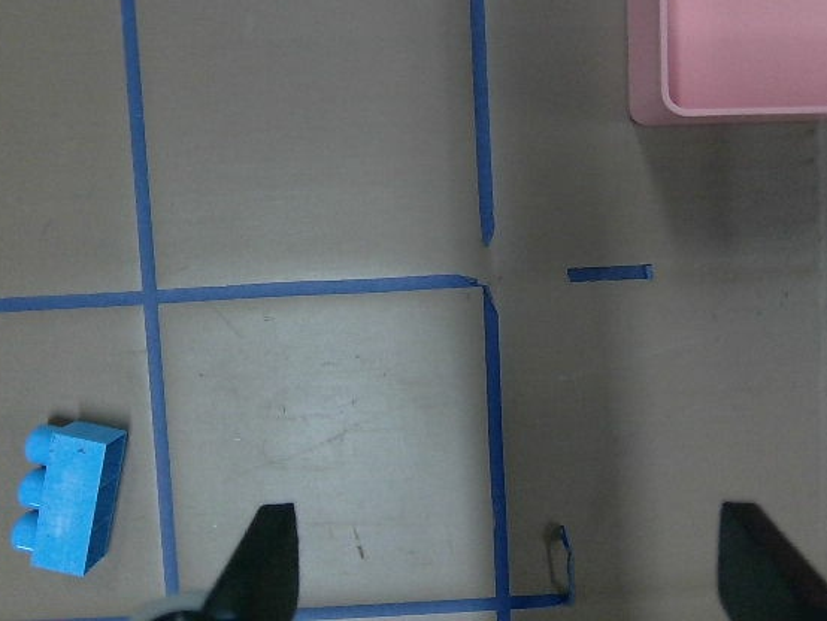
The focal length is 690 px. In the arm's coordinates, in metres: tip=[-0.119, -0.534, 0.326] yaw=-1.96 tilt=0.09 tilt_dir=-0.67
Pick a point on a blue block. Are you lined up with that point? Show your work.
Blue block: at (69, 496)
Where the gripper would land: (468, 335)
Offset right in the picture ≈ -0.273 m
Offset up in the picture ≈ -0.101 m
Picture right, in the arm's axes = (cos(yaw), sin(yaw)) = (cos(-1.96), sin(-1.96)) = (-0.379, -0.925)
Picture up, in the arm's axes = (-sin(yaw), cos(yaw)) = (0.925, -0.379)
Move = offset right × picture right + offset up × picture up = -0.273 × (-0.379, -0.925) + (-0.101) × (0.925, -0.379) = (0.010, 0.291) m
Goal = tip + move = (-0.119, -0.534) + (0.010, 0.291) = (-0.109, -0.243) m
Length of the move = √(0.010² + 0.291²) = 0.291 m
Lined up (within 0.02 m)? 0.291 ≥ 0.02, so no
